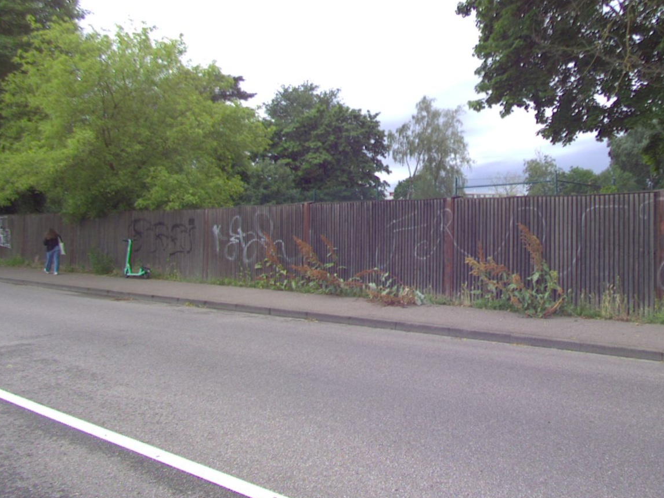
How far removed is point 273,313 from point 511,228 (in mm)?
4735

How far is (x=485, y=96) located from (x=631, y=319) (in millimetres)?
9318

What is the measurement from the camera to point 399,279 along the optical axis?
1228cm

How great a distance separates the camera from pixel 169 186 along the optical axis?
17.4 metres

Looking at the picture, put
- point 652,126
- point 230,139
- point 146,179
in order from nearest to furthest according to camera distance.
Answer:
point 652,126, point 146,179, point 230,139

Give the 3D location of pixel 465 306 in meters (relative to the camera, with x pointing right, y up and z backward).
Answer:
(2.51, -1.06, -10.75)

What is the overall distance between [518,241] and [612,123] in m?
8.77

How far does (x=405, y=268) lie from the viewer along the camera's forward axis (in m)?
12.2

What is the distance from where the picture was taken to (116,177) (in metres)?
18.4

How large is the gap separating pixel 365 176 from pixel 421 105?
55.6ft

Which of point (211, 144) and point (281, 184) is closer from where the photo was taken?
point (211, 144)

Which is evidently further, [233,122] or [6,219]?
[6,219]

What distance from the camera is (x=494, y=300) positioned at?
1069 cm

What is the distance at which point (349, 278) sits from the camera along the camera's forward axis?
1322 cm

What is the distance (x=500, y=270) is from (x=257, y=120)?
49.9 ft

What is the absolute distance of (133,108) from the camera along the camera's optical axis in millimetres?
18756

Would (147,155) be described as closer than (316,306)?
No

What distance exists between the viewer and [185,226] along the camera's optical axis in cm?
1753

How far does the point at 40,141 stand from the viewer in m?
20.1

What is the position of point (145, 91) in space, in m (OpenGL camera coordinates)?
(-5.55, 4.62, -17.89)

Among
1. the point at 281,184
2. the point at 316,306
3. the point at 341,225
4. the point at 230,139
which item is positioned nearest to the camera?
the point at 316,306

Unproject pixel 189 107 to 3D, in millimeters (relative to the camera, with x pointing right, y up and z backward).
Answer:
(-4377, 4297, -18365)

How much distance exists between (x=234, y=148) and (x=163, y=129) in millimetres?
2381
